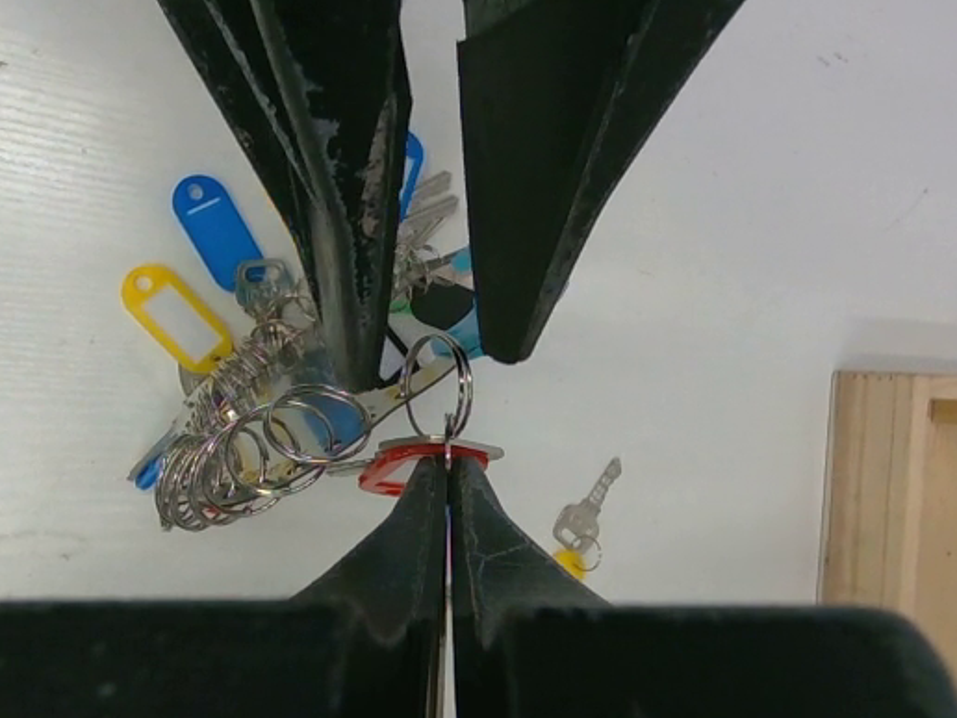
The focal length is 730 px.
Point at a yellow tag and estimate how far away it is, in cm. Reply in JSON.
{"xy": [156, 297], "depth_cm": 27.7}
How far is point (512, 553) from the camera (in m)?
0.093
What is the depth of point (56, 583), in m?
0.267
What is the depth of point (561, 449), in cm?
36.0
